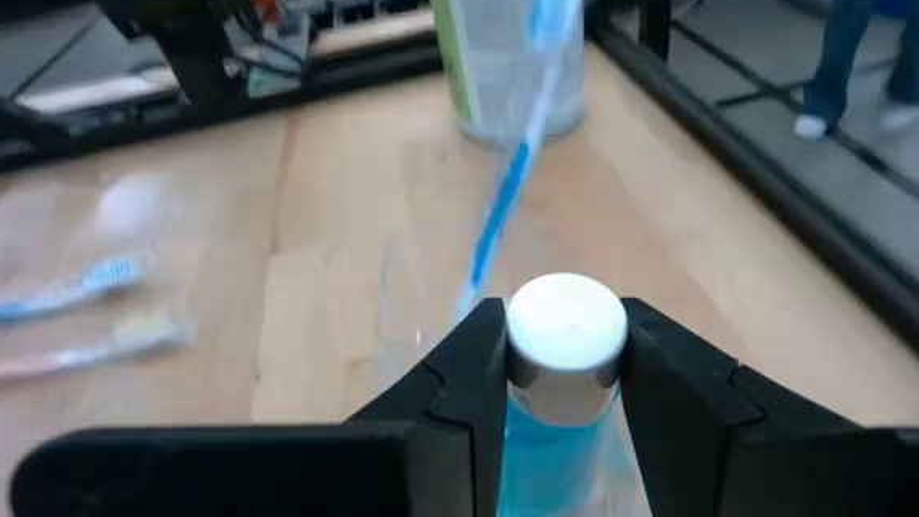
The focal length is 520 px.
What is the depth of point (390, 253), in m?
0.32
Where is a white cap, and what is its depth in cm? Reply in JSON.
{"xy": [565, 313], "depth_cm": 9.4}
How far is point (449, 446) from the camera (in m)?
0.05
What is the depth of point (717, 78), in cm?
212.2
